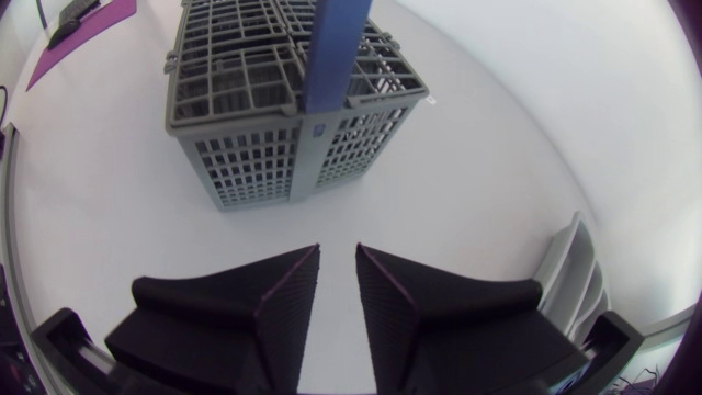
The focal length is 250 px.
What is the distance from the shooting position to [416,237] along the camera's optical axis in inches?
9.07

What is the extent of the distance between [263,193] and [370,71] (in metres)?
0.119

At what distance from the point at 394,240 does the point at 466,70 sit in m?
0.390

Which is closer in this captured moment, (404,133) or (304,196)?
(304,196)

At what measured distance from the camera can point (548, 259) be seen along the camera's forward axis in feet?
0.779

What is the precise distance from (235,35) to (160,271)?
0.191 m

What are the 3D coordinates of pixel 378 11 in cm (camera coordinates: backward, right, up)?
(-44.0, 8.2, 37.4)

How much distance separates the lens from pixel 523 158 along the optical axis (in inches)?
13.39

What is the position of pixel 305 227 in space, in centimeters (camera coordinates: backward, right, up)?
(-21.0, -3.0, -3.7)

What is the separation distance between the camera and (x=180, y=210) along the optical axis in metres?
0.187

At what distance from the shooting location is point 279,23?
0.141 meters

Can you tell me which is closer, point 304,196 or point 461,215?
point 304,196

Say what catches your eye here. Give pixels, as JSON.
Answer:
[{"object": "basket", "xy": [275, 100]}]

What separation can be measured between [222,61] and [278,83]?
0.038 metres

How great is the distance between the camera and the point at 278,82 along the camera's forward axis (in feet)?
0.380

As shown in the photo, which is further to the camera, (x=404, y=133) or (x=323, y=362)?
(x=404, y=133)

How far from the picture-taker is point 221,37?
0.127 meters

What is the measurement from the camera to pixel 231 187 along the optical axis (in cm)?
16.3
